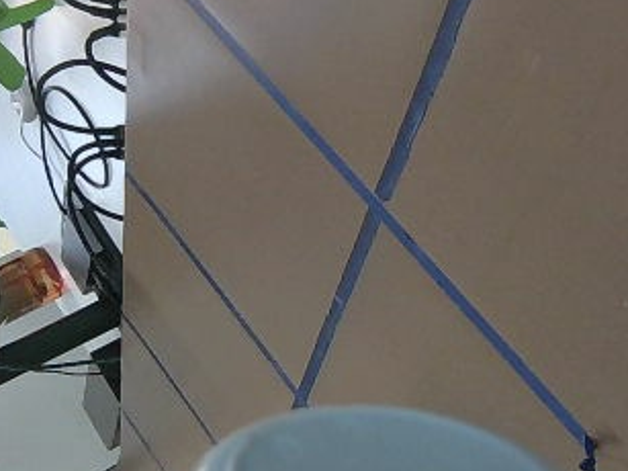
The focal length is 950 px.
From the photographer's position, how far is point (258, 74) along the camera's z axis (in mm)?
527

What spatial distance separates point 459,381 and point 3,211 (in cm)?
120.8

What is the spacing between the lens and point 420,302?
49.9 cm

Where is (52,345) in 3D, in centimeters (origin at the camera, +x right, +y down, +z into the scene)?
(-31.4, 13.1, 113.4)

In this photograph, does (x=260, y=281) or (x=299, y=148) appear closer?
(x=299, y=148)

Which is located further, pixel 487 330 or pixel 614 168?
pixel 487 330

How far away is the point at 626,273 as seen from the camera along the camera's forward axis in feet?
1.211

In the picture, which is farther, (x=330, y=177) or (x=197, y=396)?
(x=197, y=396)

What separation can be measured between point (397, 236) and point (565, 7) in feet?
0.584

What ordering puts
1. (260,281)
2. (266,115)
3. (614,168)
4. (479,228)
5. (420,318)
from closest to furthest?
1. (614,168)
2. (479,228)
3. (420,318)
4. (266,115)
5. (260,281)

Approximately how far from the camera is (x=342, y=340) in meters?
0.593

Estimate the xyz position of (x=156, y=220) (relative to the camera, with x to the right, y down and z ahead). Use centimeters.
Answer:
(-12.7, -1.2, 76.2)

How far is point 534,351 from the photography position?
43.8cm

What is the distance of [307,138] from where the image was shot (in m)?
0.515

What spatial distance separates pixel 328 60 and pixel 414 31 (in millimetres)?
71

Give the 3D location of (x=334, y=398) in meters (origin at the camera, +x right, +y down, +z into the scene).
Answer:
(0.014, 0.109, 0.641)

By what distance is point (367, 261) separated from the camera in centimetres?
52.3

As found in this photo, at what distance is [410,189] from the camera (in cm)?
46.0

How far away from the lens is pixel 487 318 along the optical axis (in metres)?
0.456

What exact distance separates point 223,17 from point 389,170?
141 millimetres

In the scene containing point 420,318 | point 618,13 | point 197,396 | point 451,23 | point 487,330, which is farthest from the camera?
point 197,396

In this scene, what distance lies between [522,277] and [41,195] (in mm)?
1006

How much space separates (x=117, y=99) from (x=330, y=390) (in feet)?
1.363
